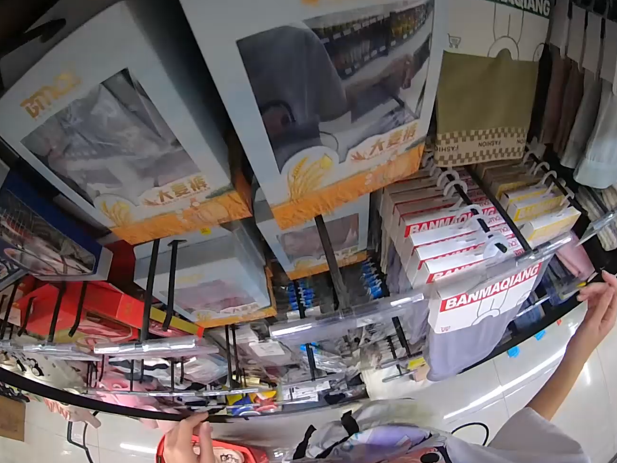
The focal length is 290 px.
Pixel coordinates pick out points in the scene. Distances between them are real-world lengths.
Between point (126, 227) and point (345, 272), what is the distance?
47.3 cm

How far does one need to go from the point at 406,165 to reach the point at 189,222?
185 millimetres

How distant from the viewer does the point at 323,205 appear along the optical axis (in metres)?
0.224

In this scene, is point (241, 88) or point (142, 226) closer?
point (241, 88)

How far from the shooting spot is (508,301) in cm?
26.1

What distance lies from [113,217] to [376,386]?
1.112m

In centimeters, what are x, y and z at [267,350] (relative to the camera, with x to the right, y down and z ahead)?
(-9.0, 27.0, 61.8)

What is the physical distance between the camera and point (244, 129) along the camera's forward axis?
136mm

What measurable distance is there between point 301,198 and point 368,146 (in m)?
0.058

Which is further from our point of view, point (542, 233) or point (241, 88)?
point (542, 233)

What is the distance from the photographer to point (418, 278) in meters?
0.294

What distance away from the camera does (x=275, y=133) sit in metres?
0.320

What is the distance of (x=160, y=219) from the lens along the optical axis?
22.2cm

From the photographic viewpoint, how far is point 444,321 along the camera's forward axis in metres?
0.266

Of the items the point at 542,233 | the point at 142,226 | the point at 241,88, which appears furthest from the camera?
the point at 542,233

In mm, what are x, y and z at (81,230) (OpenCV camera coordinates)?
(-214, 1, 216)

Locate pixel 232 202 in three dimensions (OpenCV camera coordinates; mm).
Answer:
(-59, -23, 221)

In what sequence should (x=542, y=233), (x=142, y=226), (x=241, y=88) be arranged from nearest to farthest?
(x=241, y=88), (x=142, y=226), (x=542, y=233)

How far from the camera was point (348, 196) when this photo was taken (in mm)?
226

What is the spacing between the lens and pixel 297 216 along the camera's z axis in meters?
0.221

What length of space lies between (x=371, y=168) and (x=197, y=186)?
0.409 feet

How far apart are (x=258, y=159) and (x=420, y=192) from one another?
9.24 inches
